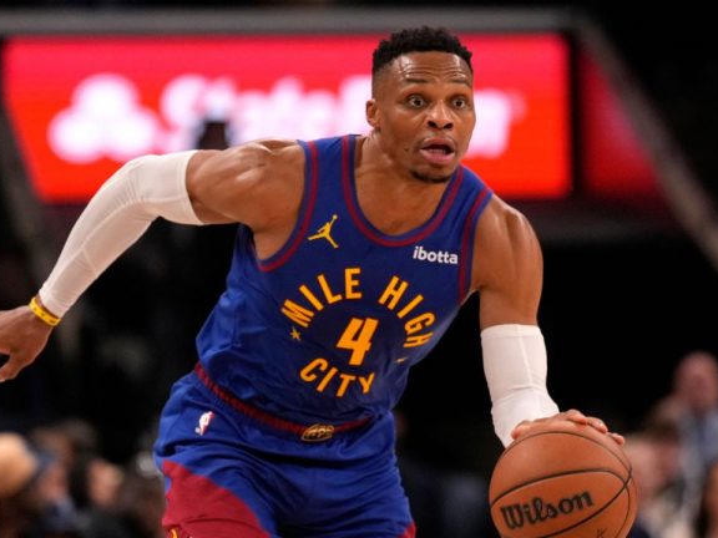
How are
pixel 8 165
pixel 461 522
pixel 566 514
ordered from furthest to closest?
pixel 8 165
pixel 461 522
pixel 566 514

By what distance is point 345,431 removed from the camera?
1066cm

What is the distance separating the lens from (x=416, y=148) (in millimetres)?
9937

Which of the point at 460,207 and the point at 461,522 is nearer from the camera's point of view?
the point at 460,207

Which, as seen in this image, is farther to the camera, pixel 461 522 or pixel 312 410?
pixel 461 522

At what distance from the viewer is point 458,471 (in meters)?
26.5

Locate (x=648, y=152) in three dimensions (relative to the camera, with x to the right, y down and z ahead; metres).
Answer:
(2.30, -0.93, 28.40)

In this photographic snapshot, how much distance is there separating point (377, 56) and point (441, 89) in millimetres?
410

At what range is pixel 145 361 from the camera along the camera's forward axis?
2466 centimetres

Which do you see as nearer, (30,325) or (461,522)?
(30,325)

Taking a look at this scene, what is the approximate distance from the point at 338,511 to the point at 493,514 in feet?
2.41

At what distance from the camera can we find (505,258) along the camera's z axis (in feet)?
33.7

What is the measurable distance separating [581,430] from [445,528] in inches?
378

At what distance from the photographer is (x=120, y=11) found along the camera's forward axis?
27643mm

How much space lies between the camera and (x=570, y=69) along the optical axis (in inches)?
1139

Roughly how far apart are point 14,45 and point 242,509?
1750 cm

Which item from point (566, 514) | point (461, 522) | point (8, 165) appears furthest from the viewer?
point (8, 165)

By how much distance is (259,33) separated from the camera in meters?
27.7

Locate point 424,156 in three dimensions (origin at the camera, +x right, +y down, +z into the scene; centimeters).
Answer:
(18, -31, 992)

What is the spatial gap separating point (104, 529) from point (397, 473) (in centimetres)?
523

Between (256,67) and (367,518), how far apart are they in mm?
17469

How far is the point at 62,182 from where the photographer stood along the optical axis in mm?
27550

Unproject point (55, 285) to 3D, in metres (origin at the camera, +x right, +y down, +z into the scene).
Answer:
(-0.93, 0.05, 10.90)
